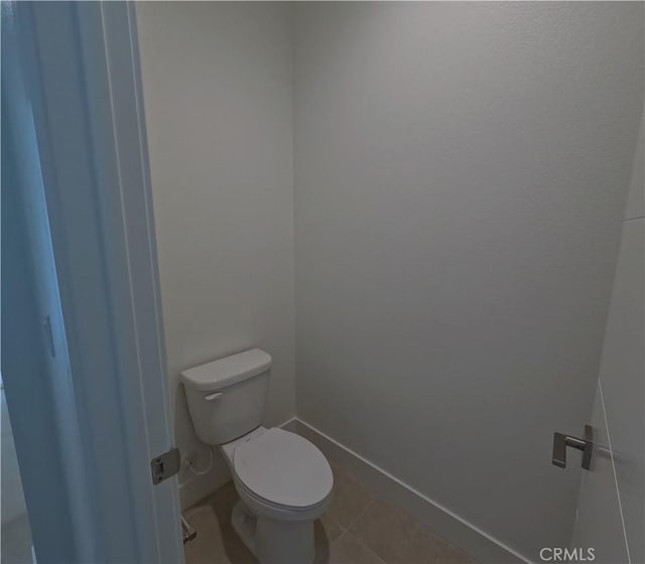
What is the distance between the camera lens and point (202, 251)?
4.80 feet

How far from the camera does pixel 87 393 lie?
18.9 inches

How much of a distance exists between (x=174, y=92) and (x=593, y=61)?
137 centimetres

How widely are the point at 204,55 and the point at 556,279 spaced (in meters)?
1.54

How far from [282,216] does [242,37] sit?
0.79 m

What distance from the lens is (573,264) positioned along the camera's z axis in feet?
3.31

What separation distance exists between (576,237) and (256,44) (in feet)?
4.91

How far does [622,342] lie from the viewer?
56 cm

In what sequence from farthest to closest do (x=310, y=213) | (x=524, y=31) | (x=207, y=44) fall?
(x=310, y=213) → (x=207, y=44) → (x=524, y=31)

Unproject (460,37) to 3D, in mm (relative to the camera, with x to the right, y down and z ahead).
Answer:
(462, -821, 1125)

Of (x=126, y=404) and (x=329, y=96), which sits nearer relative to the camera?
(x=126, y=404)

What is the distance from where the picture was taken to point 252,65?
1.51 metres

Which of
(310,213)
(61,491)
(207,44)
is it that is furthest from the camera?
(310,213)

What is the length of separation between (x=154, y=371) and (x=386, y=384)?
1202 millimetres

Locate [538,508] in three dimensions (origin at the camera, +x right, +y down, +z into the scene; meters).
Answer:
(0.75, 0.79, 1.16)

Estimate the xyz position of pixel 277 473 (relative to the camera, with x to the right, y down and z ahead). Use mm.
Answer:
(-171, 731, 1274)

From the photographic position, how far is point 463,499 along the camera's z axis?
135cm

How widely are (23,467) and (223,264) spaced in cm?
100

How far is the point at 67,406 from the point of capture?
555 mm

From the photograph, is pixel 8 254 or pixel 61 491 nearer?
pixel 8 254

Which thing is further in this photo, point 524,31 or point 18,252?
point 524,31

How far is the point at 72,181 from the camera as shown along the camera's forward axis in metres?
0.43

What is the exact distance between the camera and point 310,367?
1881 millimetres
